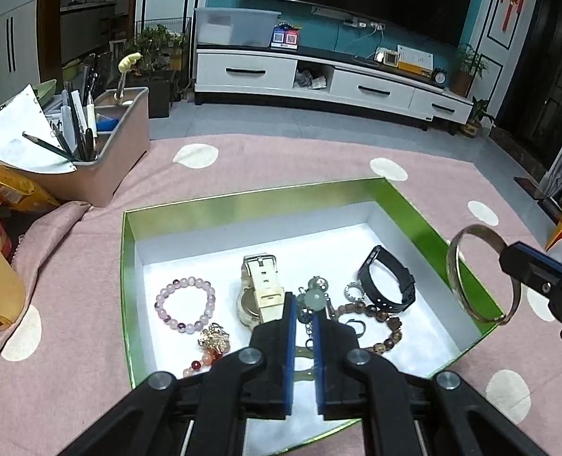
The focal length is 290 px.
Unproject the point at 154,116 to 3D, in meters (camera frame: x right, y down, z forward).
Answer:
(-0.742, -0.640, 1.475)

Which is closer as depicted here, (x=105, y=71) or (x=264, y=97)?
(x=105, y=71)

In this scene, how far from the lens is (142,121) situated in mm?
386

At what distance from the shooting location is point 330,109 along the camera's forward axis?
5.890 feet

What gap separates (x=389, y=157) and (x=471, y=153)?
6.084 feet

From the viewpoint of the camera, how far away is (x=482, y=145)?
2.042 metres

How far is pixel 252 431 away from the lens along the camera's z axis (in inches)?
6.86

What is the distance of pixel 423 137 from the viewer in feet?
5.992

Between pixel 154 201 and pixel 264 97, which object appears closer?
pixel 154 201

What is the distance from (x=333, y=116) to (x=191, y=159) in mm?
1574

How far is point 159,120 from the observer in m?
1.469

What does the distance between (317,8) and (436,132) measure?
4.292ft

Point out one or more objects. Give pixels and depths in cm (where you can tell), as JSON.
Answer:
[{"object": "pink bead bracelet", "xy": [187, 305]}, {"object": "brown bead bracelet", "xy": [380, 328]}, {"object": "pink pen holder", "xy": [113, 163], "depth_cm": 32.7}, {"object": "cream watch", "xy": [260, 295], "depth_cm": 20.2}, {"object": "black band", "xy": [387, 281]}, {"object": "jade bead chain", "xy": [314, 300]}]

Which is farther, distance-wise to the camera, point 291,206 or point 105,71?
point 105,71

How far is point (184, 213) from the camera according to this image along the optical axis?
246 millimetres

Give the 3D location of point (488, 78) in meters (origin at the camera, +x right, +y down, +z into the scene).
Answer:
(1.823, -1.351, 1.840)

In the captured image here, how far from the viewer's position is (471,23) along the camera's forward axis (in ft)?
4.939

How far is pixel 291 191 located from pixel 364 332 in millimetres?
149
